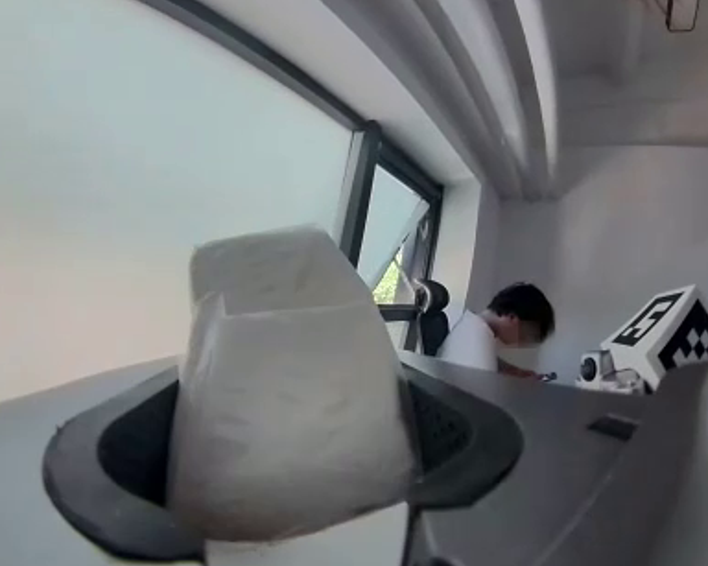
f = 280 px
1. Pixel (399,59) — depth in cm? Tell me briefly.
Looking through the camera, pixel (399,59) is about 79.0 centimetres away.
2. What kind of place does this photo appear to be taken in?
It looks like an indoor room, such as an office or workspace.
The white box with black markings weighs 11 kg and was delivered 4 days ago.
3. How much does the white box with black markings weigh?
11 kg
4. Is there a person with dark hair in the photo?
Yes, there is.
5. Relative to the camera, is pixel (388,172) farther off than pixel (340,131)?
Yep.
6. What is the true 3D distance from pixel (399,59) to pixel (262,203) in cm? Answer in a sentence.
Pixel (262,203) lies at a distance from pixel (399,59) of about 71.2 centimetres.
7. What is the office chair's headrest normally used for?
It supports the head and neck of someone sitting in the chair.
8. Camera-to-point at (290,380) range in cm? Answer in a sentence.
The distance between the camera and the point at (290,380) comes out to 8.3 centimetres.
